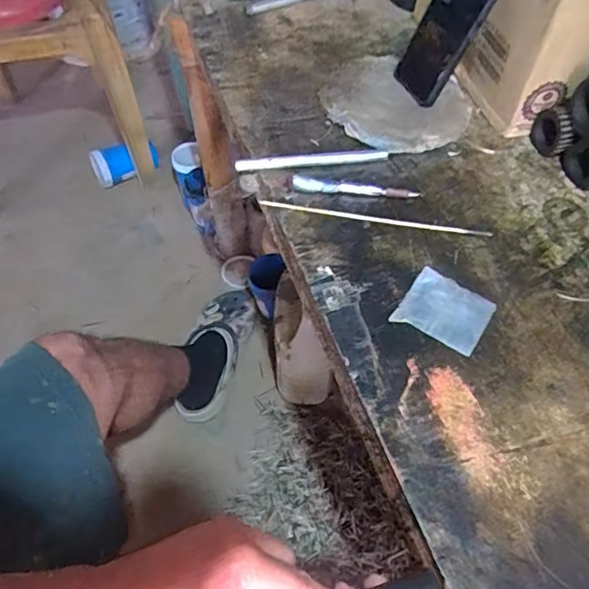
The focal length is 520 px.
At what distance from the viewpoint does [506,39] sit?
53.9 cm

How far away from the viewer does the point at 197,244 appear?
3.853ft

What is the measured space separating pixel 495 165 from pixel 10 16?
90.0 cm

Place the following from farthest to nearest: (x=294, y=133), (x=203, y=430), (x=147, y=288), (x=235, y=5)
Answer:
(x=147, y=288), (x=203, y=430), (x=235, y=5), (x=294, y=133)

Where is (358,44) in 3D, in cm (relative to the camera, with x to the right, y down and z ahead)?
(8.3, -32.5, 67.0)

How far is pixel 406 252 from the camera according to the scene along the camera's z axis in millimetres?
484

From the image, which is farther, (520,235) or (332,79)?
(332,79)

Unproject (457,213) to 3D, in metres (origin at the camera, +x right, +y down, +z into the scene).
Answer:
(0.162, -0.081, 0.514)

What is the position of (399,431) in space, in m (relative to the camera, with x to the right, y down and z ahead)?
(0.079, 0.103, 0.386)

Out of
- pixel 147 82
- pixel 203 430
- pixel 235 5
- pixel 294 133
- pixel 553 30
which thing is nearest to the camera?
pixel 553 30

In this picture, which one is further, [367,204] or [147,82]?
[147,82]

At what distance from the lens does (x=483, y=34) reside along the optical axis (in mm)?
570

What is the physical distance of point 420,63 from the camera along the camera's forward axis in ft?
1.902

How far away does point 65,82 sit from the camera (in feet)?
4.736

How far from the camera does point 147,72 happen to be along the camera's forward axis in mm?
1350

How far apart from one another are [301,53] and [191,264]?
1.897ft

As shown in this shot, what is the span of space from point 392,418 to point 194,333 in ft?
2.051

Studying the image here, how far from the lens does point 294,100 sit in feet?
1.991

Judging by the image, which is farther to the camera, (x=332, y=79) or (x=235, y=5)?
(x=235, y=5)

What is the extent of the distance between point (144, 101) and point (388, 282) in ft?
3.828

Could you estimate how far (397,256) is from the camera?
48.2cm

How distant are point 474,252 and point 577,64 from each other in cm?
22.4

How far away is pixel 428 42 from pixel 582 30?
151 millimetres
